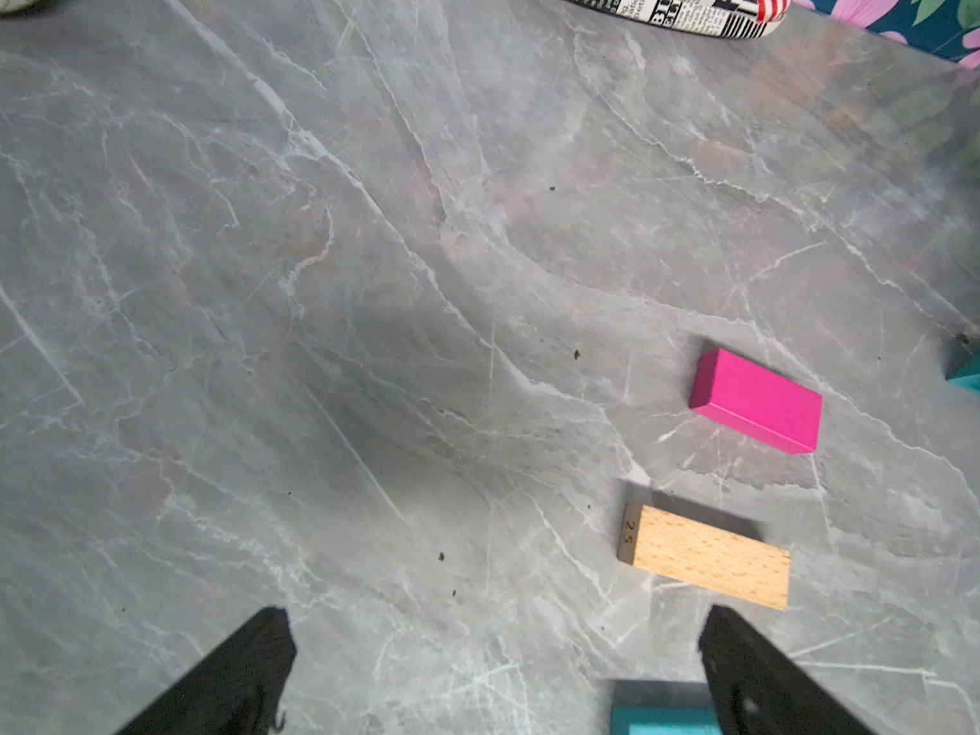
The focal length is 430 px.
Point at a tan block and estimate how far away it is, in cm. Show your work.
Position in the image: (707, 557)
Edge pixels: (621, 530), (788, 582)
Size in pixels = sqrt((788 - 621)**2 + (582 - 530)**2) = 175 px
Real size ~ 7.8 cm
Depth = focal length * real size / size in pixels = 430 * 7.8 / 175 = 19.2 cm
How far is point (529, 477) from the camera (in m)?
0.19
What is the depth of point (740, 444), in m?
0.22
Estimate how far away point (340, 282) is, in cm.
19.1
